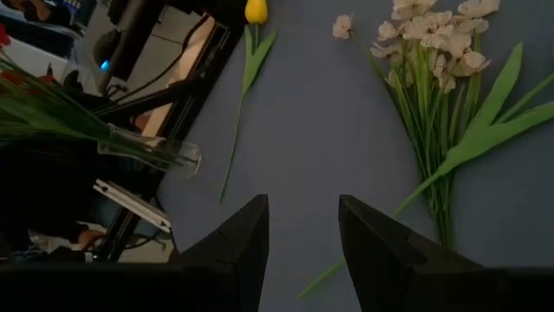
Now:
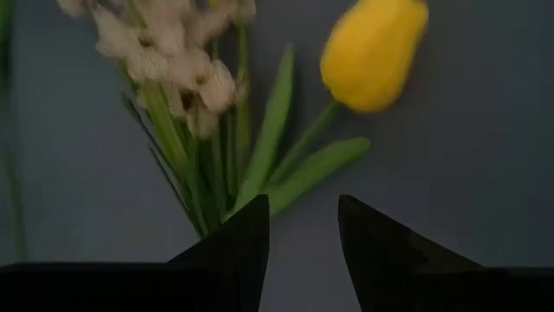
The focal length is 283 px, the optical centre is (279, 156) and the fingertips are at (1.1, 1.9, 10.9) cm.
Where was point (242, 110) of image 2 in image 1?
[475, 82]
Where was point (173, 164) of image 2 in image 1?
[420, 107]
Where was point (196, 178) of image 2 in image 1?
[431, 123]
